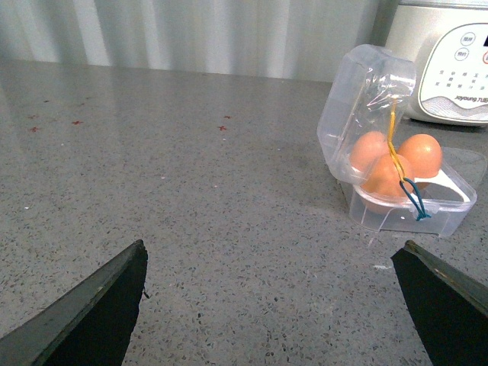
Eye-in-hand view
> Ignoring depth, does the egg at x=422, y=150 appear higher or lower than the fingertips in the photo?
higher
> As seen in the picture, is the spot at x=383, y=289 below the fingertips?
yes
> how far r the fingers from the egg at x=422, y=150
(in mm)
247
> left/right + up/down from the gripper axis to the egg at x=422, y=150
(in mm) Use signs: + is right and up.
159, -42
